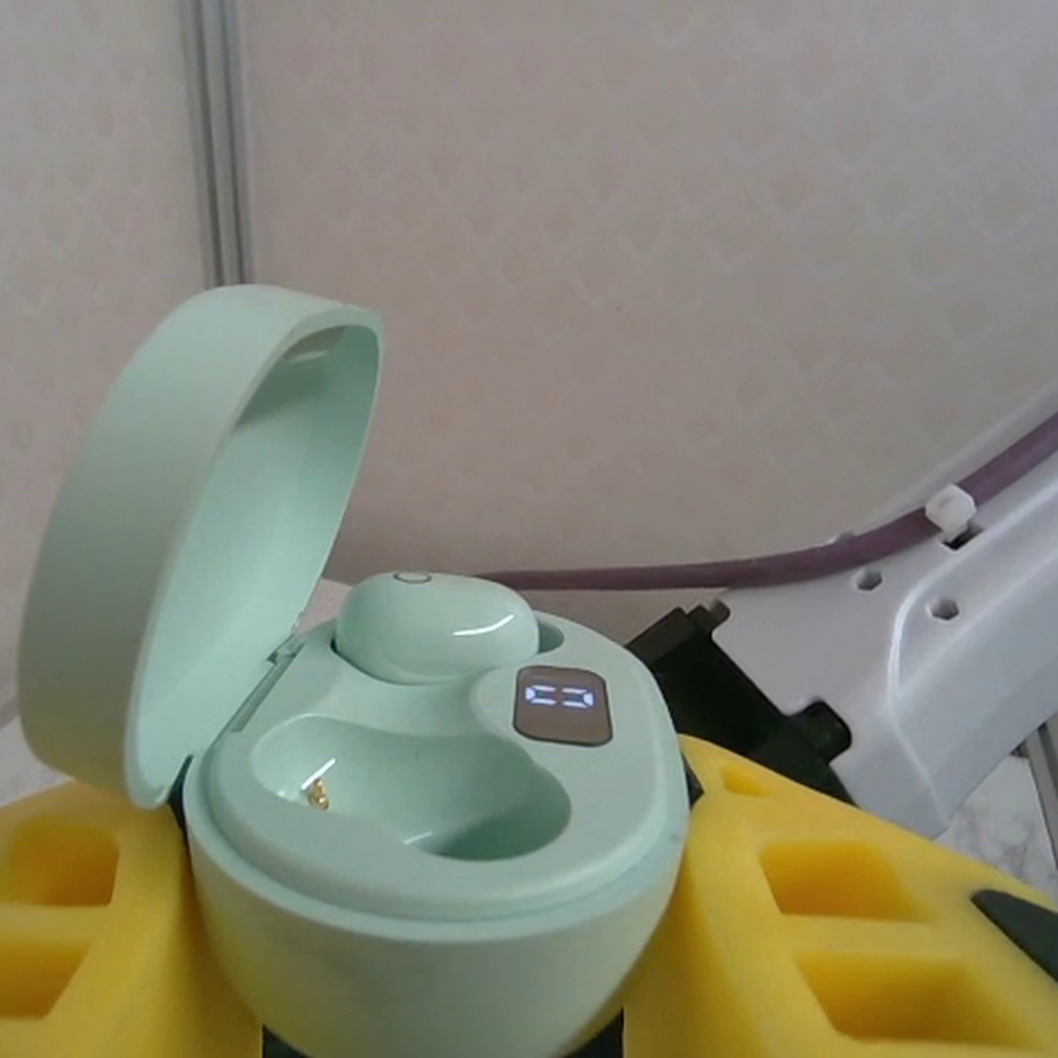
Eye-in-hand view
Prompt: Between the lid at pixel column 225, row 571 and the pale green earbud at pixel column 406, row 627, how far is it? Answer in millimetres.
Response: 20 mm.

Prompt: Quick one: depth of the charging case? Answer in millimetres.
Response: 57 mm.

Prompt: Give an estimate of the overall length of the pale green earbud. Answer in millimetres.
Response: 23 mm.

